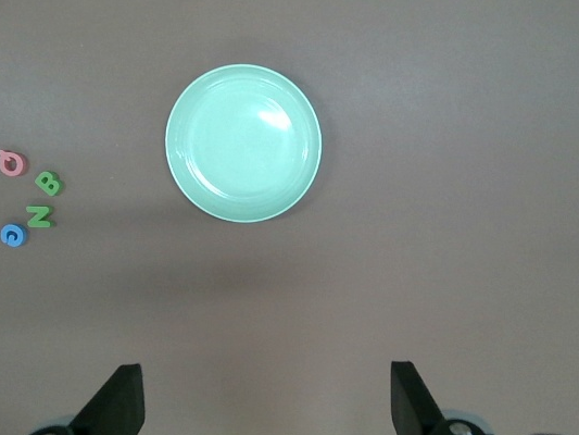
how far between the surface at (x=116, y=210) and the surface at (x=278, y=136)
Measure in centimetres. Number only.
24.4
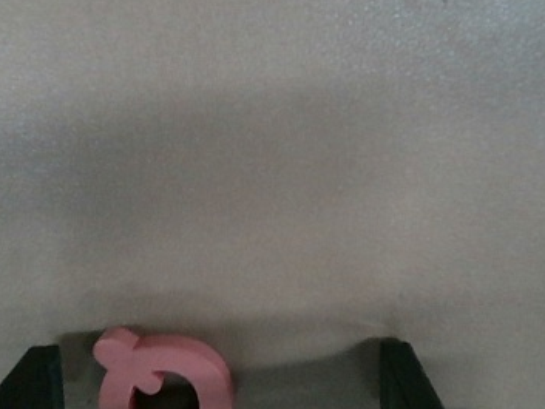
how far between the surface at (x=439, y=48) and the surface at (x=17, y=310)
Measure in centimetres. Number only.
12.3
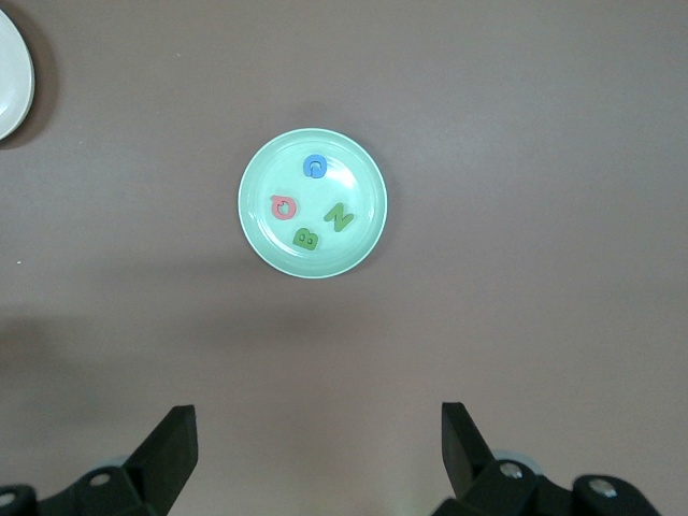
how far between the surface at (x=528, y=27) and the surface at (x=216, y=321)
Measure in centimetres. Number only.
58.2
